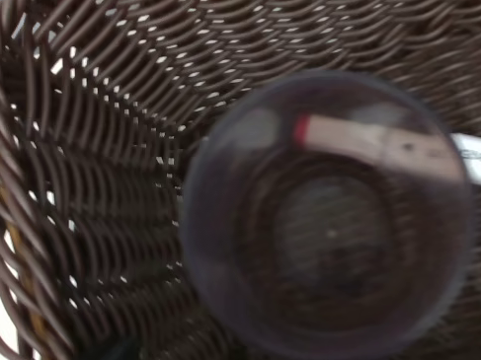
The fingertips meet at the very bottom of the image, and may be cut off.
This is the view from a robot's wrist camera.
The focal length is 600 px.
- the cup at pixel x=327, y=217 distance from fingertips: 11.7 centimetres
